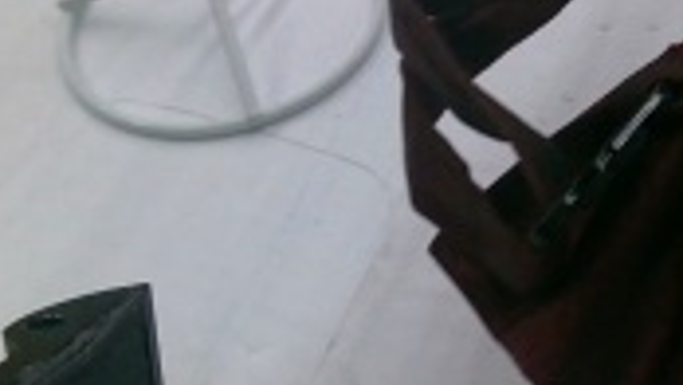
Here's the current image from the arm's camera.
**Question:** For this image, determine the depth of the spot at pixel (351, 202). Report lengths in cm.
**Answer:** about 31.2 cm

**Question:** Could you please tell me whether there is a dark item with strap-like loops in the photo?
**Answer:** Yes, there is a dark item with strap-like loops.

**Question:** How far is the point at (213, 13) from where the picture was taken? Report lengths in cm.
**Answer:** about 35.3 cm

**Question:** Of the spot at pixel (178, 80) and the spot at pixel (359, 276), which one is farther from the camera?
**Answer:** the spot at pixel (178, 80)

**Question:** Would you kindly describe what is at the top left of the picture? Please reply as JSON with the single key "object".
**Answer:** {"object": "a pale grey curved tube or ring with a straight bar joined to it"}

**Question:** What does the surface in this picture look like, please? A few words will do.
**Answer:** A pale, whitish flat surface

